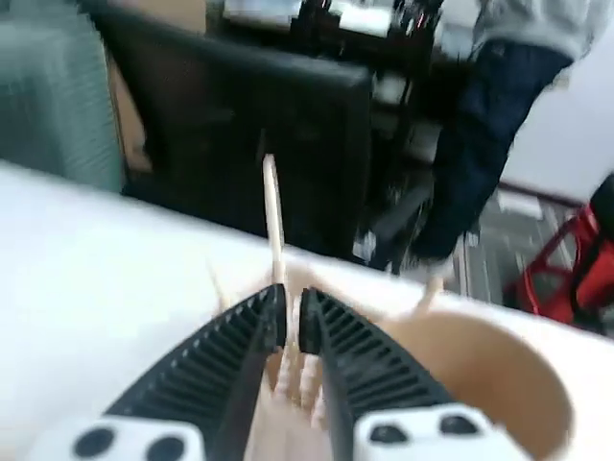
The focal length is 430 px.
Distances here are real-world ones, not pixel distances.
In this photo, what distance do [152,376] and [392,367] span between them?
0.164 feet

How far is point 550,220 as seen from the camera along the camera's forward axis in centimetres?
203.0

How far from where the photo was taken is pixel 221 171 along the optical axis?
722mm

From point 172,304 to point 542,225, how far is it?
77.92 inches

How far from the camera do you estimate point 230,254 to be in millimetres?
497

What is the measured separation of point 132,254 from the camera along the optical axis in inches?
19.06

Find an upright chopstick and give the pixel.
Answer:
(273, 216)

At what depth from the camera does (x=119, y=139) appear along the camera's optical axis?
1.00m

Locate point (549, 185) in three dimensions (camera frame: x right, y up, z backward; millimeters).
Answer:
(1109, 171, -1960)

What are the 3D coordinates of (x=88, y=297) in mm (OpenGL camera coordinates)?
(-209, -72, -429)

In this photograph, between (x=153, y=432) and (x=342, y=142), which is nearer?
(x=153, y=432)

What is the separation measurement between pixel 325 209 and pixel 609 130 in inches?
64.47

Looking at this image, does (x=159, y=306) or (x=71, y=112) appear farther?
(x=71, y=112)

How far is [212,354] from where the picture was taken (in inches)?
3.77

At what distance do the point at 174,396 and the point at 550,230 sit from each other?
220.4 centimetres

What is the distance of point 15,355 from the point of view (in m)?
0.36

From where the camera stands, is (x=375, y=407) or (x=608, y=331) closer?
(x=375, y=407)

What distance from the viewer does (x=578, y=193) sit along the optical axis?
1.93 meters
